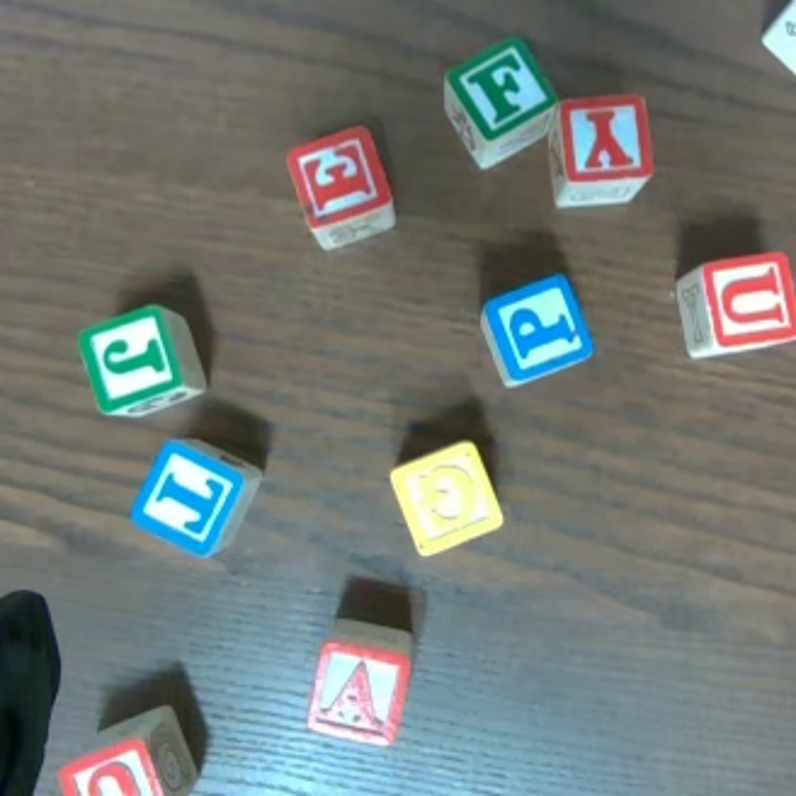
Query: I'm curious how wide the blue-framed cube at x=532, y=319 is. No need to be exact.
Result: 0.03 metres
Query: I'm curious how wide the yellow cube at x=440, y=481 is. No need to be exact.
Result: 0.03 metres
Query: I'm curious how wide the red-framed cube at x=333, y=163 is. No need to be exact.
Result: 0.03 metres
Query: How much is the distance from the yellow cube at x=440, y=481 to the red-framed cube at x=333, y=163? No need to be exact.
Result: 0.11 metres
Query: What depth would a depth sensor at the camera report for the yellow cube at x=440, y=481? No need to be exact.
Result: 0.26 metres
